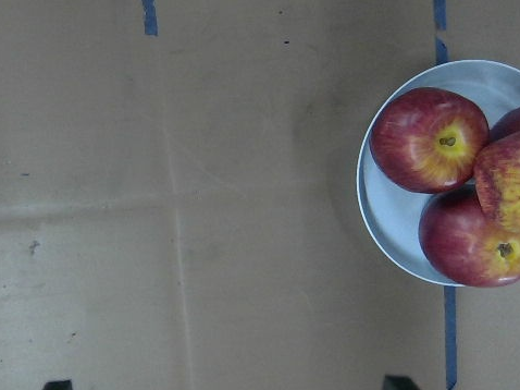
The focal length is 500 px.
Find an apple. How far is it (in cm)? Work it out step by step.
Location: (428, 136)
Edges: (378, 117), (474, 160)
Span in pixels = sqrt((474 - 378)^2 + (160 - 117)^2) = 105 px
True span: about 7.2 cm
Depth = focal length * true span / span in pixels = 500 * 7.2 / 105 = 34.3 cm
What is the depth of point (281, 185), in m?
0.419
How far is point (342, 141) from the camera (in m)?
0.416
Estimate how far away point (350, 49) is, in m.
0.407
